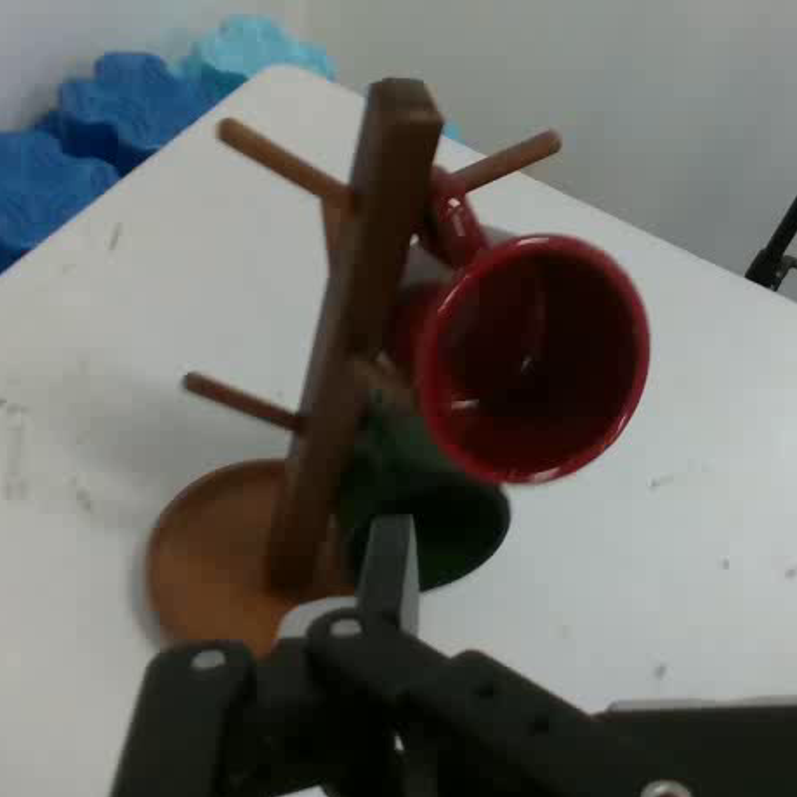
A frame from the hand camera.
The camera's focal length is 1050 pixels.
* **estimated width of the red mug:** 101 mm.
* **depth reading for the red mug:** 467 mm.
